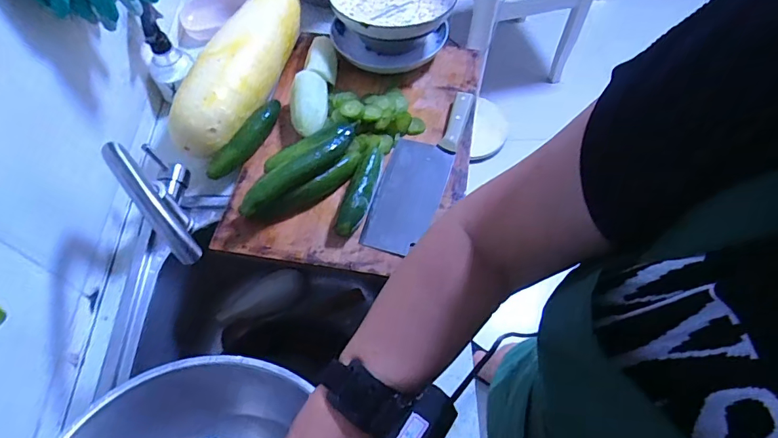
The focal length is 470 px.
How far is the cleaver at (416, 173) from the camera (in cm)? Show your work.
Endpoints: (459, 91), (396, 255)
Actual size ≈ 24.8 cm
Size in the image = √((459 - 396)² + (255 - 91)²) = 176 px
Depth = focal length × actual size / size in the image = 470 × 24.8 / 176 = 66.2 cm
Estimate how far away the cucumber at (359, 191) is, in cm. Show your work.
Endpoints: (379, 144), (340, 236)
Actual size ≈ 13.6 cm
Size in the image = √((379 - 340)² + (236 - 144)²) = 100 px
Depth = focal length × actual size / size in the image = 470 × 13.6 / 100 = 63.9 cm
